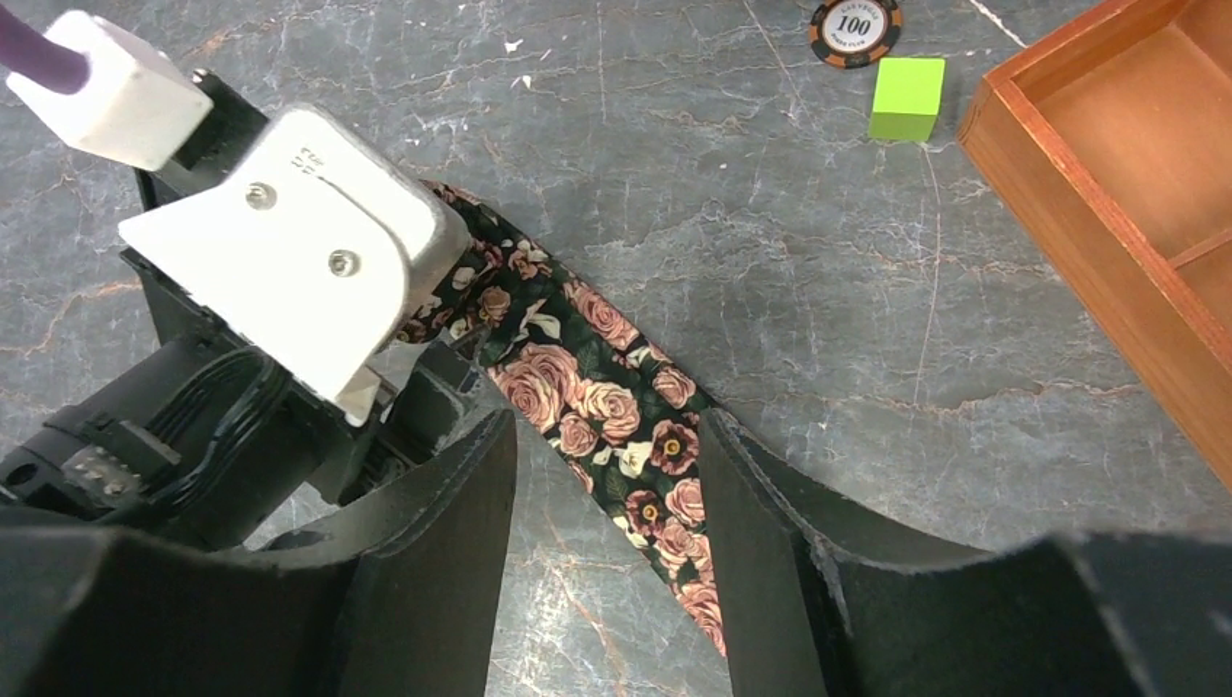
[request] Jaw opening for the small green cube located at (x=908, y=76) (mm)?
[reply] 24 mm or so.
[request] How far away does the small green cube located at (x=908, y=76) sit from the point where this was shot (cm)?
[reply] About 25.4 cm.
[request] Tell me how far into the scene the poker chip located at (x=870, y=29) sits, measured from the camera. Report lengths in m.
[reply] I'd estimate 0.283 m.
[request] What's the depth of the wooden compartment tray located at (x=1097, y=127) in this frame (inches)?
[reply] It's 9.8 in away.
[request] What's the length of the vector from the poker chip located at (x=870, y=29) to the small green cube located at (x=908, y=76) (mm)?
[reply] I get 45 mm.
